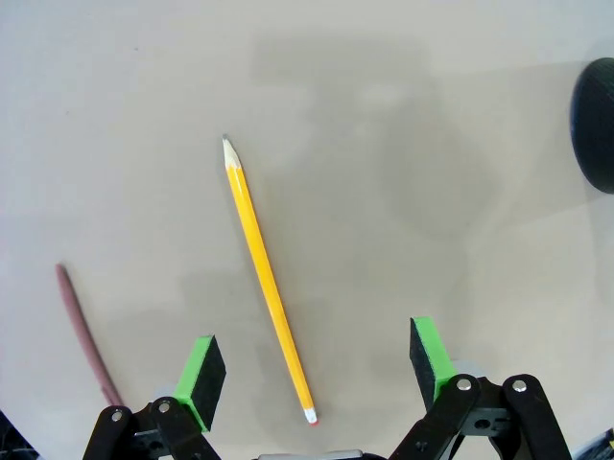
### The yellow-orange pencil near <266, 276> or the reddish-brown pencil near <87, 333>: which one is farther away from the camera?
reddish-brown pencil

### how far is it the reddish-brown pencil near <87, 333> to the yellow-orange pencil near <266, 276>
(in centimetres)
14.6

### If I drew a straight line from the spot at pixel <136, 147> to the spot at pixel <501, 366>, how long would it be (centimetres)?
25.9

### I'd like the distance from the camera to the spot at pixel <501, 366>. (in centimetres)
19.7

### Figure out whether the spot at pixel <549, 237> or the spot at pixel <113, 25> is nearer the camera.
spot at pixel <113, 25>

